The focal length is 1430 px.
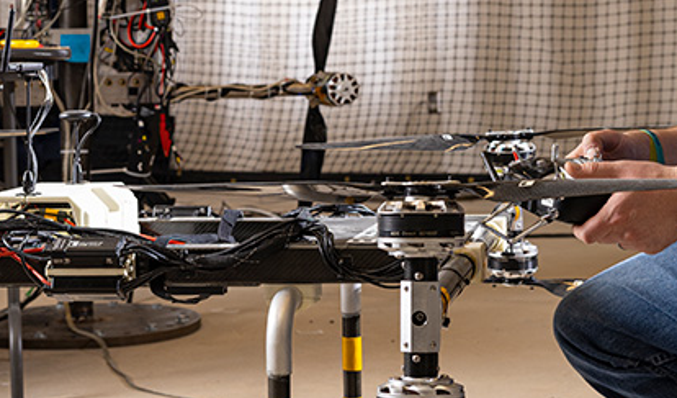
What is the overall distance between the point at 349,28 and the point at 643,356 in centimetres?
675

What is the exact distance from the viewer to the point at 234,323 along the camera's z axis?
4554 mm

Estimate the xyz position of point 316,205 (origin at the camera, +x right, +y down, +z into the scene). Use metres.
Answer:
(-0.04, 0.01, 2.33)

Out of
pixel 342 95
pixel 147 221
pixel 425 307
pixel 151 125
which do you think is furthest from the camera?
pixel 342 95

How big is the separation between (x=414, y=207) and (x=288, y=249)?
331 mm

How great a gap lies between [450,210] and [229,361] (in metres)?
2.44

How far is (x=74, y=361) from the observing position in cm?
403

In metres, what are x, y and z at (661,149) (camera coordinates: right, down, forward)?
(0.47, -0.07, 2.08)

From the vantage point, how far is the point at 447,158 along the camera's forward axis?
851cm

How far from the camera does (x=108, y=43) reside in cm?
472

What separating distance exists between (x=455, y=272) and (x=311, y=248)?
0.20 metres

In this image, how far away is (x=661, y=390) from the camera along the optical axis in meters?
2.03

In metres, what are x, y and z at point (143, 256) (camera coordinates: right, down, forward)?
(-0.25, 0.07, 1.84)

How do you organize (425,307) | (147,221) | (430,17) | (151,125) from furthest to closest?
(430,17)
(151,125)
(147,221)
(425,307)

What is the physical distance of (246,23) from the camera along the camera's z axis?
8866 millimetres

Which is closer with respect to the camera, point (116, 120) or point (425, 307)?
point (425, 307)

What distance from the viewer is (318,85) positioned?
245 inches

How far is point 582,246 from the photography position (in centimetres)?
600

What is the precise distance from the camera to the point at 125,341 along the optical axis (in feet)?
13.9

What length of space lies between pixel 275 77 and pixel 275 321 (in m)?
6.87

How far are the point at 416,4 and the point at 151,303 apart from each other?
4171 mm

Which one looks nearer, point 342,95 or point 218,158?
point 342,95

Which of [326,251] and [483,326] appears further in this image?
[483,326]
